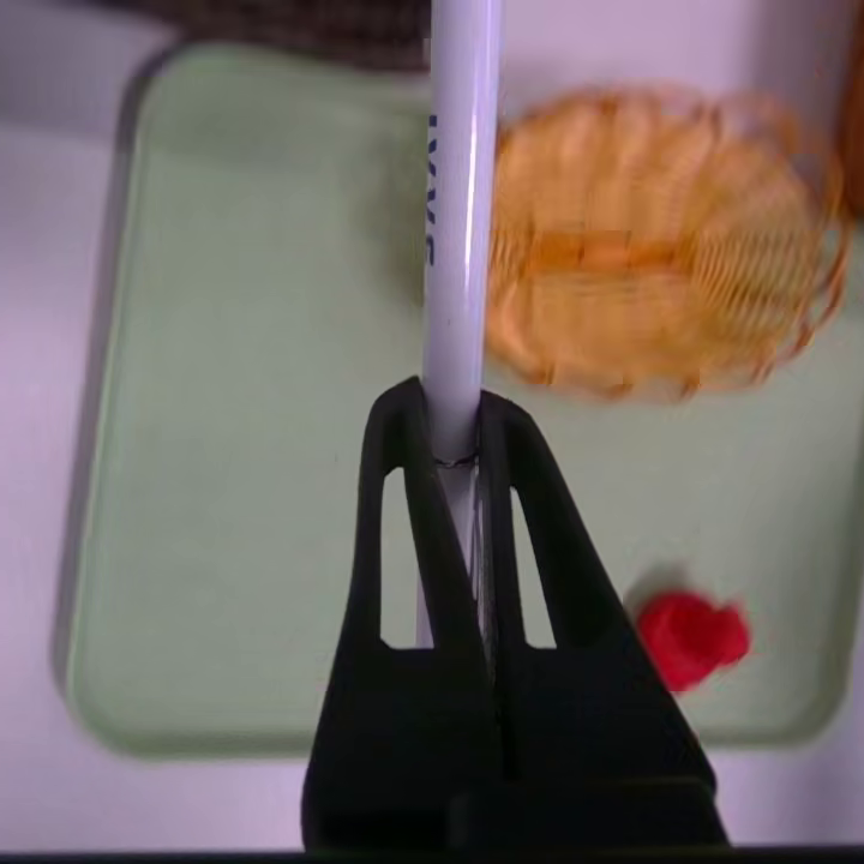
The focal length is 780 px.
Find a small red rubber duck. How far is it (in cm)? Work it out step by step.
Position in the image: (694, 634)
Opposite edges: (671, 591), (715, 670)
Apparent span = √((715 - 671)² + (670 - 591)²) = 90 px
Real span ≈ 3.9 cm
Distance = focal length · real span / apparent span = 780 · 3.9 / 90 = 33.8 cm
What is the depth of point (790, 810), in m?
0.41
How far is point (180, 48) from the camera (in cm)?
28.7
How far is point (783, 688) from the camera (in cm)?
40.5
